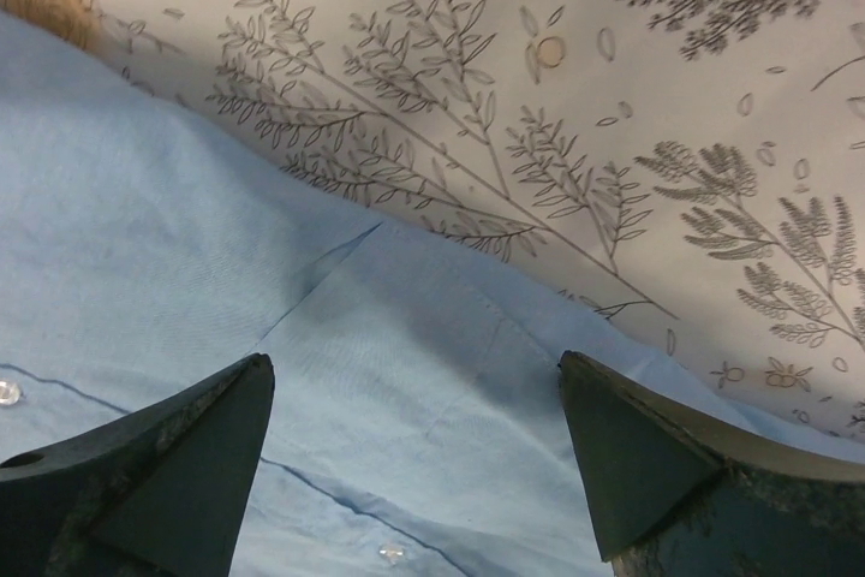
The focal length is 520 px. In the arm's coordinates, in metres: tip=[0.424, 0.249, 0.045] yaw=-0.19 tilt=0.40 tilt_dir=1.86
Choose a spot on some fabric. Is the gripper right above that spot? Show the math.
Fabric: pixel (658, 147)
Where the gripper would land: (426, 326)
Gap right in the image ≈ 0.062 m
Gap up in the image ≈ 0.053 m
Image right, in the arm's axes = (cos(yaw), sin(yaw)) = (cos(-0.19), sin(-0.19)) = (0.982, -0.189)
Image up, in the arm's axes = (-sin(yaw), cos(yaw)) = (0.189, 0.982)
Move = gap right × image right + gap up × image up = 0.062 × (0.982, -0.189) + 0.053 × (0.189, 0.982) = (0.071, 0.040) m
Goal = tip + move = (0.424, 0.249) + (0.071, 0.040) = (0.495, 0.289) m
Distance to move = √(0.071² + 0.040²) = 0.081 m
Lined up (within 0.02 m)? 0.081 ≥ 0.02, so no
